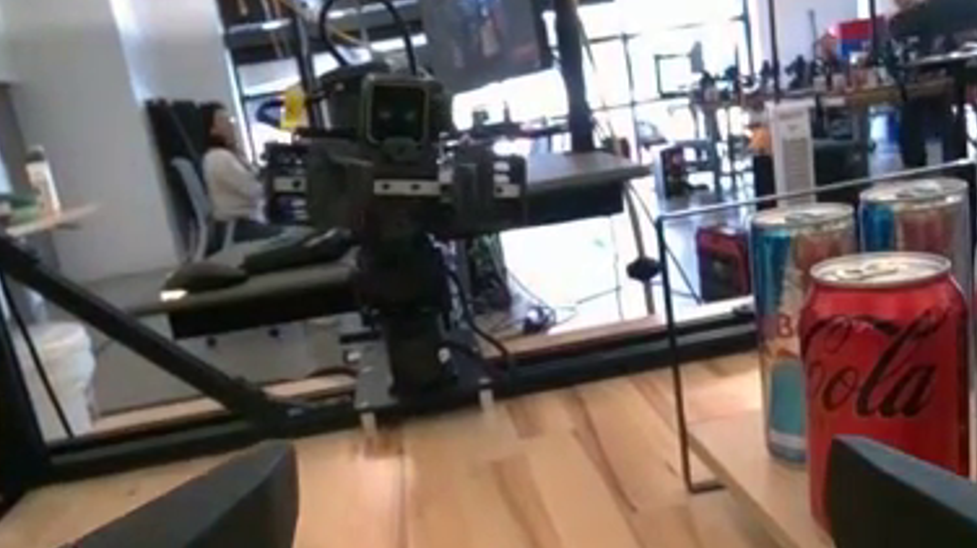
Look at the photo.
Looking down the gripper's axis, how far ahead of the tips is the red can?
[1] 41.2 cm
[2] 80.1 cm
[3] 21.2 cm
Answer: [3]
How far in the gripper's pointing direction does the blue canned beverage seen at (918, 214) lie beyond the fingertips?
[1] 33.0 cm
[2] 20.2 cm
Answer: [1]
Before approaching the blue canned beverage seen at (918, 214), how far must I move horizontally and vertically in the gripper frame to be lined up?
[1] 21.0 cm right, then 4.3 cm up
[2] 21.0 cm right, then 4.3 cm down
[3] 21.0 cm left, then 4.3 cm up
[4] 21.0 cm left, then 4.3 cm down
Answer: [2]
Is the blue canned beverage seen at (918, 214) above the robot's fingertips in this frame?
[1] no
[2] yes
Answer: [2]
